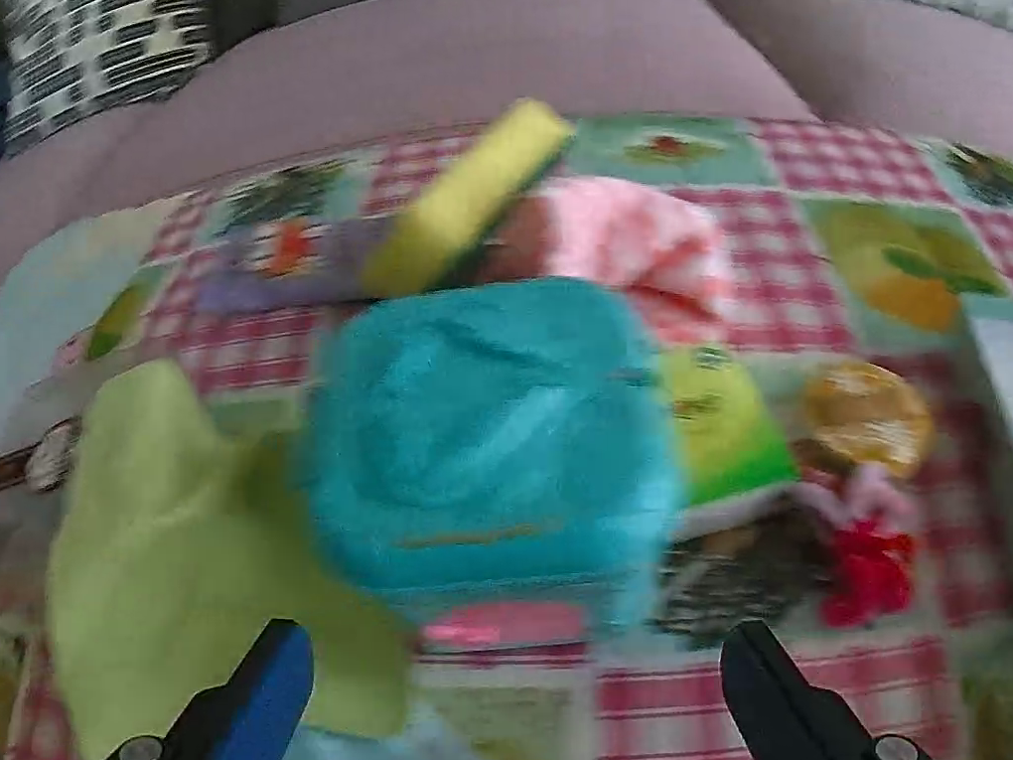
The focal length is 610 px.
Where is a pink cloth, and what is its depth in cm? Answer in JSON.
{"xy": [645, 242], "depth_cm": 21.3}
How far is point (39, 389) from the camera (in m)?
0.20
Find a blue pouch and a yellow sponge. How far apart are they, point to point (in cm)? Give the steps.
Blue pouch: at (491, 444), depth ≈ 12.4 cm
Yellow sponge: at (452, 216), depth ≈ 20.3 cm
Difference in the image plane ≈ 8.6 cm
Depth difference = 20.3 - 12.4 = 7.9 cm
Straight-line distance = √(difference in the image plane² + depth difference²) = √(8.6² + 7.9²) = 11.7 cm
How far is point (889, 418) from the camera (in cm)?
19.0
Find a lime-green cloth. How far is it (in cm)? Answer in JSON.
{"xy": [181, 543], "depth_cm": 16.7}
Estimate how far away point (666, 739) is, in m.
0.17
